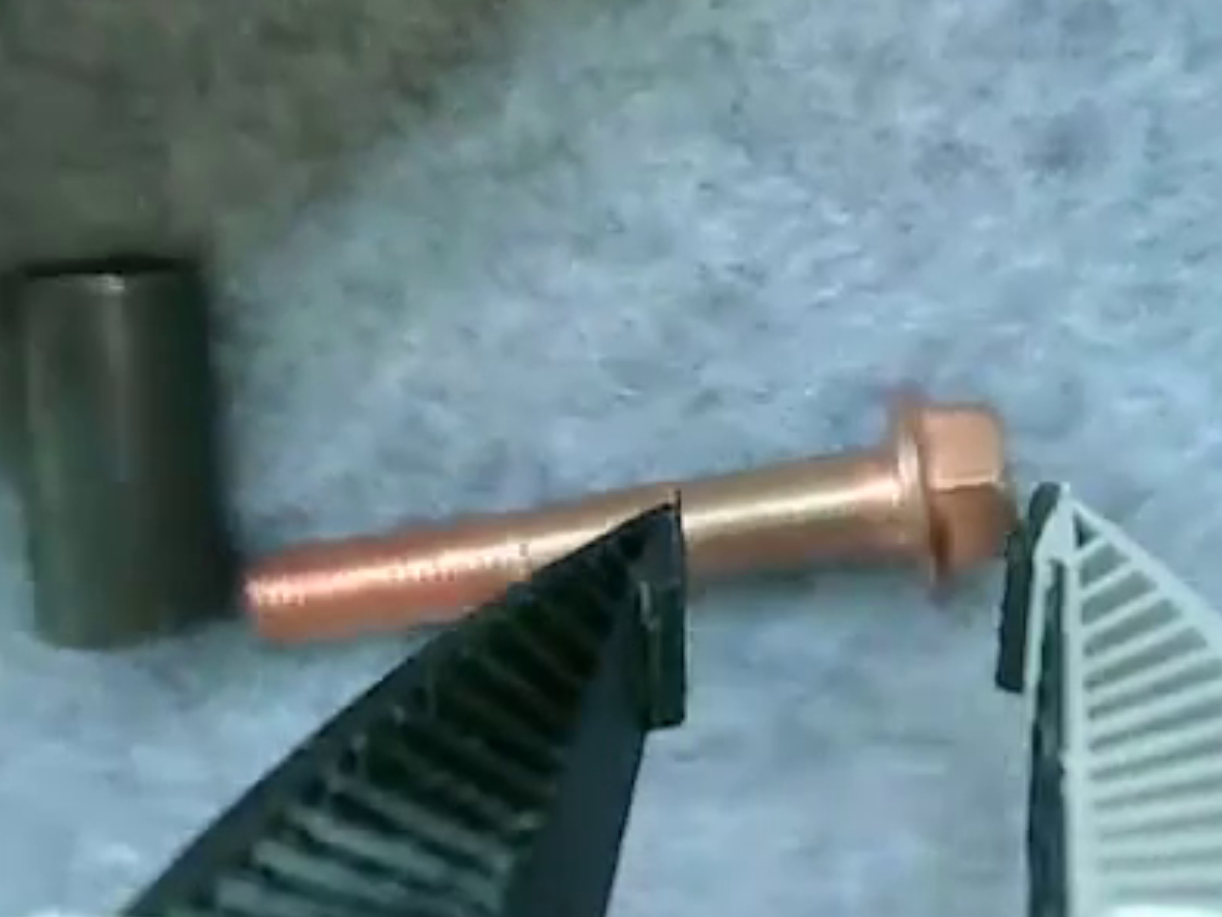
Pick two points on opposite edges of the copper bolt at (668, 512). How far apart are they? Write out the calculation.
True size ≈ 6.9 cm
Edge pixels: (292, 548), (1007, 481)
Size in the image = √((1007 − 292)² + (548 − 481)²) = 718 px
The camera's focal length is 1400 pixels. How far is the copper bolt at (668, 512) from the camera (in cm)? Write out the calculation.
Depth = focal length × true size ÷ size in the image = 1400 × 6.9 ÷ 718 = 13.5 cm
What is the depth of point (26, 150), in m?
0.135
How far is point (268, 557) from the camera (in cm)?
13.7
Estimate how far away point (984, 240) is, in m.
0.127
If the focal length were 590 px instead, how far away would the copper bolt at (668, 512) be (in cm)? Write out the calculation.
Depth = focal length × true size ÷ size in the image = 590 × 6.9 ÷ 718 = 5.7 cm
